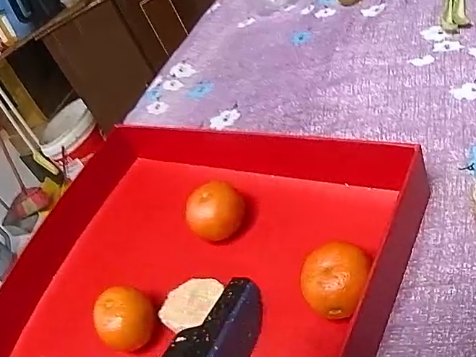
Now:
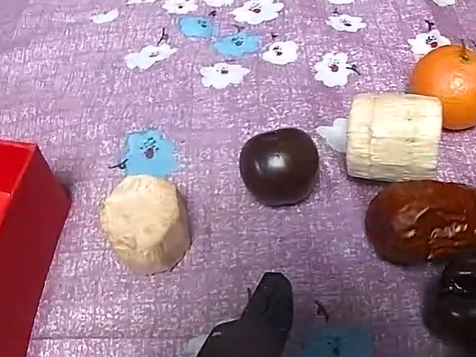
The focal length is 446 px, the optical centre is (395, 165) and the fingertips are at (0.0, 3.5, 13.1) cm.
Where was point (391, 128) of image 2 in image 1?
out of view
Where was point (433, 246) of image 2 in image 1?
out of view
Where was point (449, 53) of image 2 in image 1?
out of view
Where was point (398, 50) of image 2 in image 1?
out of view
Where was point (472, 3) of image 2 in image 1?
out of view
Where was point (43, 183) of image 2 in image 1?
[419, 175]
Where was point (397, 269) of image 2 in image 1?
out of view
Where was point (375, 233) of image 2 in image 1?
out of view
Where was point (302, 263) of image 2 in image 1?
out of view
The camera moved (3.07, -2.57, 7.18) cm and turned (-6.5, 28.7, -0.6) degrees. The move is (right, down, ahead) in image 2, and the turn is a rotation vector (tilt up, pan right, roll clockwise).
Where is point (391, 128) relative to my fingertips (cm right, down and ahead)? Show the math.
Same point in image 1: out of view, so can't triangulate
Depth by eye: about 14.3 cm
Right of the camera = (x - centre x) * depth / focal length = (391 - 395) * 14.3 / 446 = -0.1 cm
Down from the camera = (y - centre y) * depth / focal length = (128 - 165) * 14.3 / 446 = -1.2 cm
From the fingertips = (right, down, depth) - fingertips = (-0.1, -1.2, 14.3) - (0.0, 3.5, 13.1) = (-0.1, -4.7, 1.2) cm
Would the fingertips close on that exact spot? no
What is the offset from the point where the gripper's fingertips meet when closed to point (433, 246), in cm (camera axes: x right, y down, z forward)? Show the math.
Same point in image 1: out of view, so can't triangulate
Depth by eye: about 13.5 cm
Right of the camera = (x - centre x) * depth / focal length = (433 - 395) * 13.5 / 446 = 1.2 cm
Down from the camera = (y - centre y) * depth / focal length = (246 - 165) * 13.5 / 446 = 2.5 cm
From the fingertips = (right, down, depth) - fingertips = (1.2, 2.5, 13.5) - (0.0, 3.5, 13.1) = (1.2, -1.0, 0.4) cm
Would the fingertips close on that exact spot? maybe
